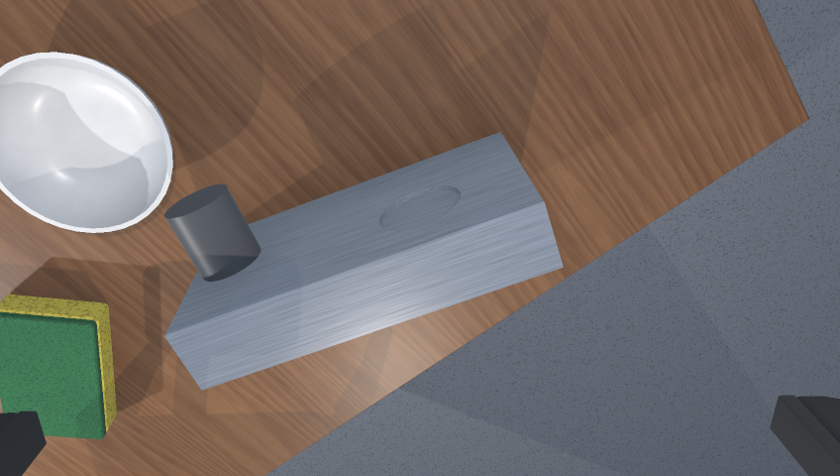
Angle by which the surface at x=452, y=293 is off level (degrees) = 0 deg
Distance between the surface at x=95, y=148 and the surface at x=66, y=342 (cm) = 13.5 centimeters
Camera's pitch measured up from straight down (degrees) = 27 deg
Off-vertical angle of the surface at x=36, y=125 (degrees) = 62 deg
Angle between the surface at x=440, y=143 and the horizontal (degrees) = 0 deg
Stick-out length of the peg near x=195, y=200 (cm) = 4.3 centimeters
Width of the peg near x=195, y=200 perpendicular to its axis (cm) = 3.7 centimeters
